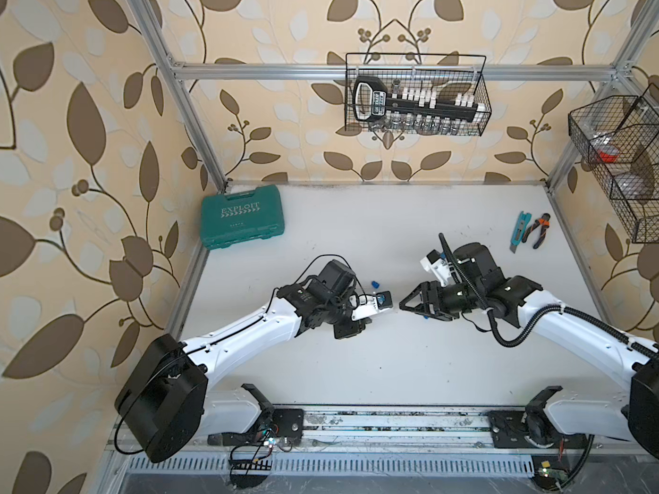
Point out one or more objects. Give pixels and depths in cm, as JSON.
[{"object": "teal utility knife", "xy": [519, 229], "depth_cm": 109.3}, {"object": "green plastic tool case", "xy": [232, 216], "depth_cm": 107.4}, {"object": "aluminium front rail", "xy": [334, 429], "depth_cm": 76.6}, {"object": "orange black pliers", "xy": [543, 223], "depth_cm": 109.9}, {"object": "red item in basket", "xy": [606, 153], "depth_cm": 82.1}, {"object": "black socket holder set", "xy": [371, 97], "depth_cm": 85.1}]
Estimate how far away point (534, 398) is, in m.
0.690
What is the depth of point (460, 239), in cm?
108.6
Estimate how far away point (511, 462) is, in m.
0.719
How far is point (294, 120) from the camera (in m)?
1.068
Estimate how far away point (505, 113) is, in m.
1.045
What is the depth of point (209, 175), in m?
1.213
